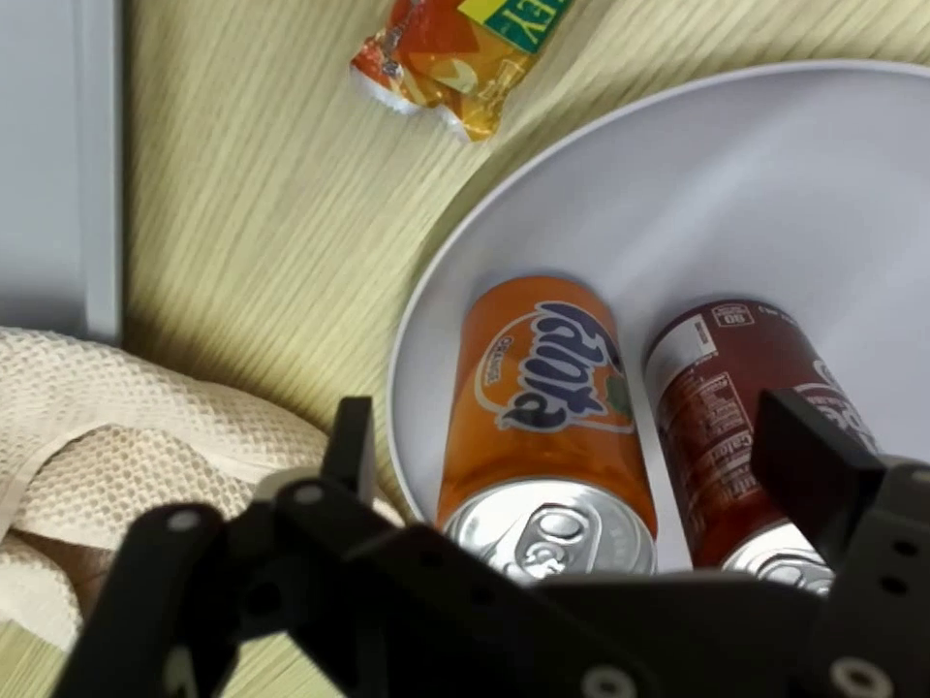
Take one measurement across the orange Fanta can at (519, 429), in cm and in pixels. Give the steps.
True size ≈ 5.2 cm
Edges: (447, 435), (633, 421)
Size in pixels = √((633 − 447)² + (435 − 421)²) = 187 px
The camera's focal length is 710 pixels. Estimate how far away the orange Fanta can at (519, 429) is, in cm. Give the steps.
Distance from the camera = focal length × true size / size in pixels = 710 × 5.2 / 187 = 19.7 cm
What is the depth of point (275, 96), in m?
0.229
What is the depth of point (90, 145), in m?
0.225
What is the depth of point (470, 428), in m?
0.194
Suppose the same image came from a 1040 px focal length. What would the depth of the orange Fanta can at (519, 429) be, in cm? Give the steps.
Distance from the camera = focal length × true size / size in pixels = 1040 × 5.2 / 187 = 28.9 cm
